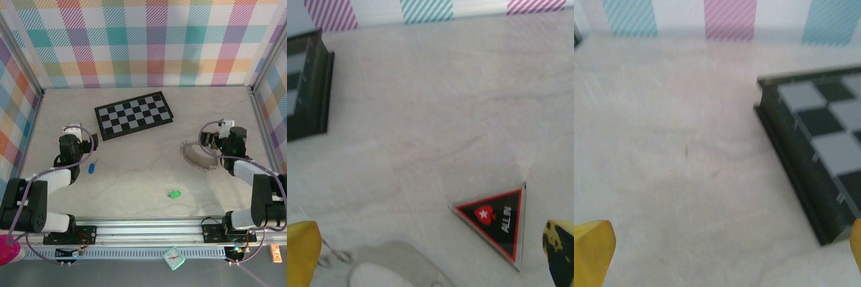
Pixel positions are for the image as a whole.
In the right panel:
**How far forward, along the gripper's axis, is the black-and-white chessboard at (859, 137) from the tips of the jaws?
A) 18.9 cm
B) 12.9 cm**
B)

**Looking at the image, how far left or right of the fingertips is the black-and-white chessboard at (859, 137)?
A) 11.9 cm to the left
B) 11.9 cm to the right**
B)

